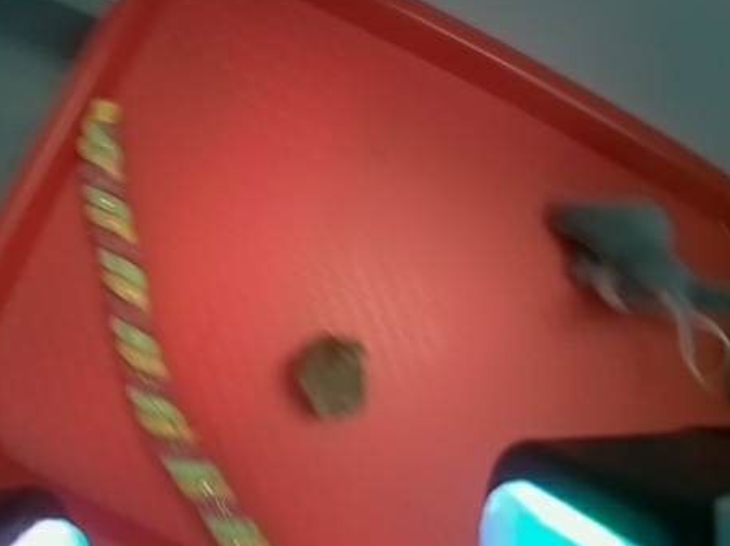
(1) In the actual world, the spot at pixel (310, 334) is how far from the spot at pixel (447, 445)?
Solution: 81 millimetres.
(2) Depth estimate for the spot at pixel (600, 260), please.
Solution: 261 millimetres.
(3) Compute the depth of the spot at pixel (371, 516) in camera coordinates.
Solution: 234 millimetres.
(4) Could you estimate how far the spot at pixel (489, 393) is from the camera?
Solution: 252 millimetres.
